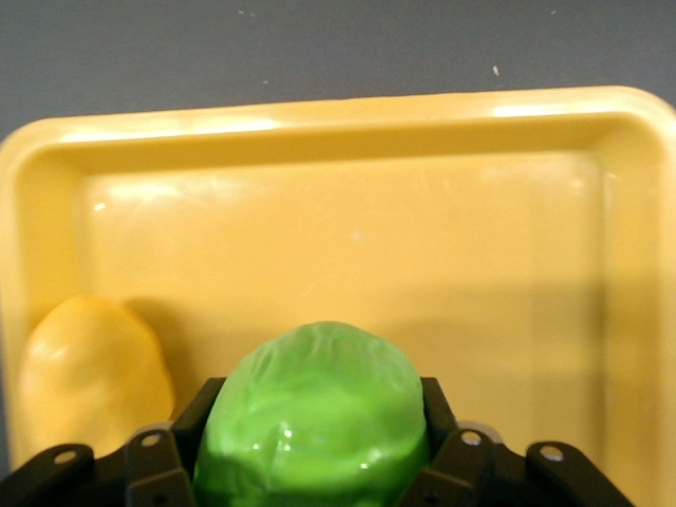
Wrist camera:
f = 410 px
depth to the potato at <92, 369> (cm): 16
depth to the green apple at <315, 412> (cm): 11
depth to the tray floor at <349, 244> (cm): 22
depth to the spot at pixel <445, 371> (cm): 22
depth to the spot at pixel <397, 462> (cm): 11
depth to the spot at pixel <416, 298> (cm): 22
